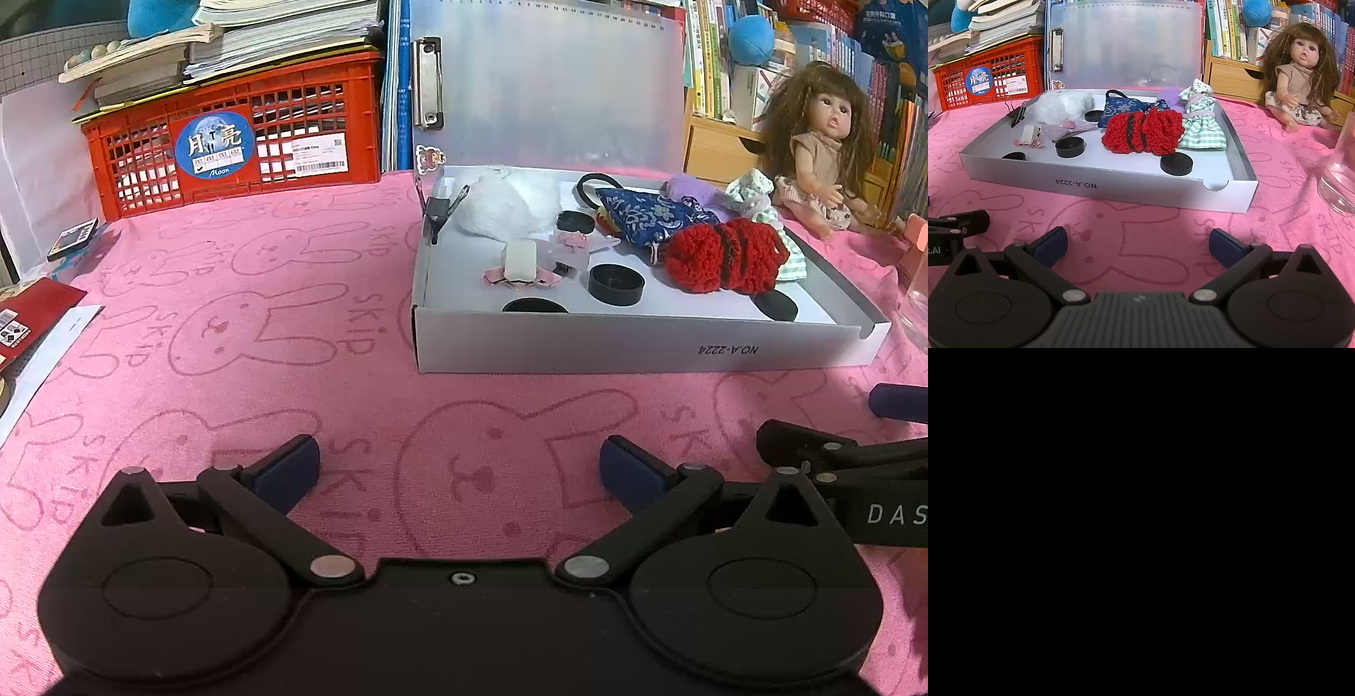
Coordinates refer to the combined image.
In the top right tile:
> How far is it from the small pink hair clip near <1030, 137> over to point <1269, 157> in inches? No need to be exact.
12in
> At what distance from the camera does the small pink hair clip near <1030, 137> appear in inches? No need to be exact.
10in
> I need to know: is point <1149, 42> nearer the camera than point <1269, 157> is? Return a boolean.
False
